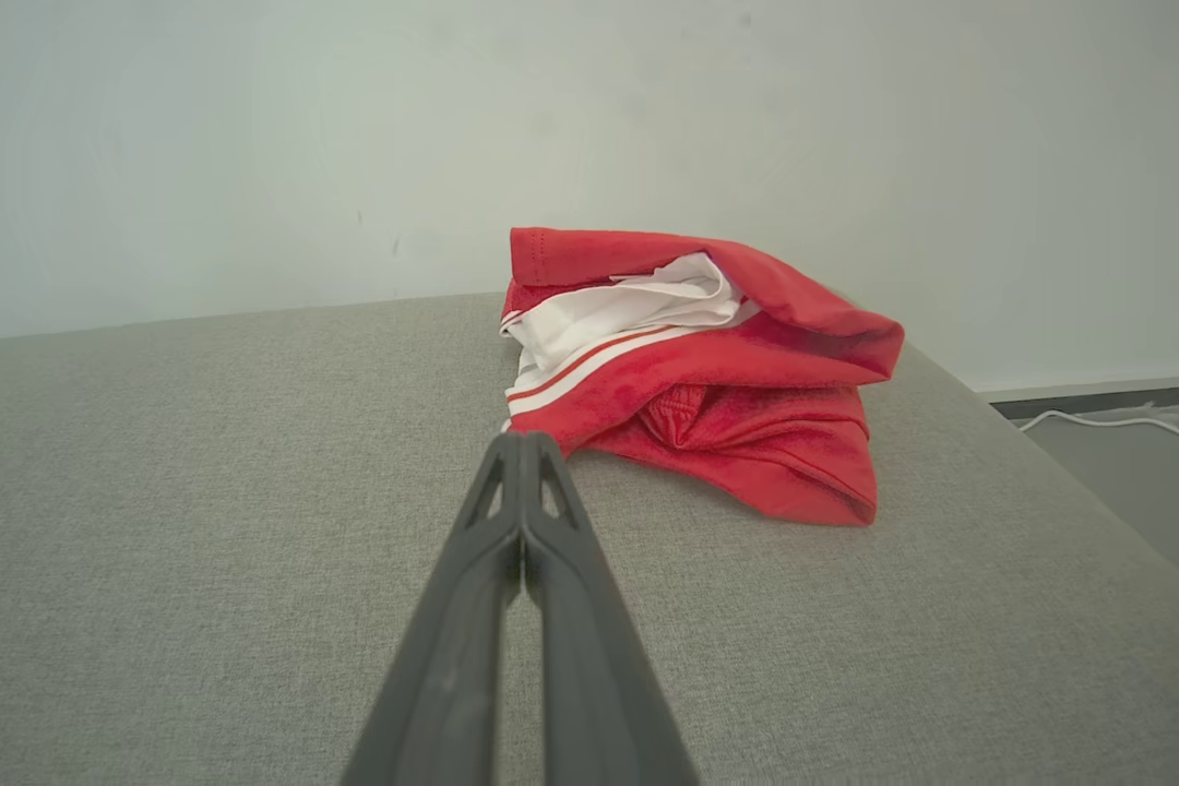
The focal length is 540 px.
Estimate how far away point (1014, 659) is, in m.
0.201
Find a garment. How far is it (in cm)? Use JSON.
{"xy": [694, 367], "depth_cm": 25.3}
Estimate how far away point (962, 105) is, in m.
0.564
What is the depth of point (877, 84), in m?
0.547
